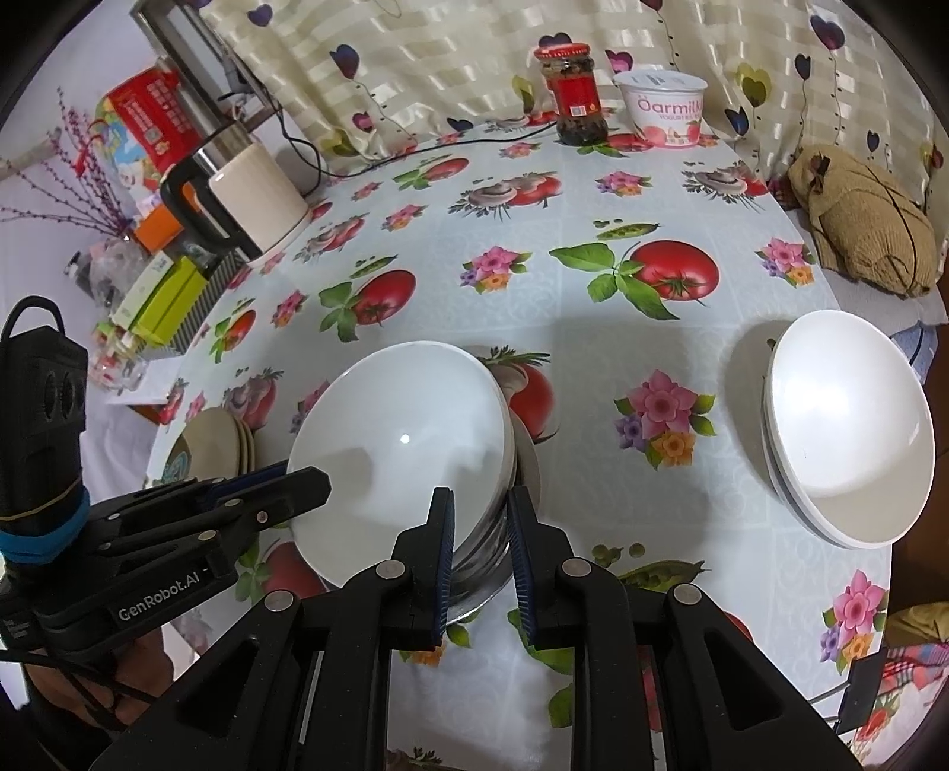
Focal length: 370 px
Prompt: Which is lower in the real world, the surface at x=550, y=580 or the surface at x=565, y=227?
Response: the surface at x=565, y=227

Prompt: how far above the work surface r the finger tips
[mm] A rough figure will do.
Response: 61 mm

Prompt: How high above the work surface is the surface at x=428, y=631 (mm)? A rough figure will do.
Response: 113 mm

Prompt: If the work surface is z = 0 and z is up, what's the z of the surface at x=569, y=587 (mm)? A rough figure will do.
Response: 99 mm

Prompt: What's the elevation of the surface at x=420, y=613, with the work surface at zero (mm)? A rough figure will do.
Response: 112 mm

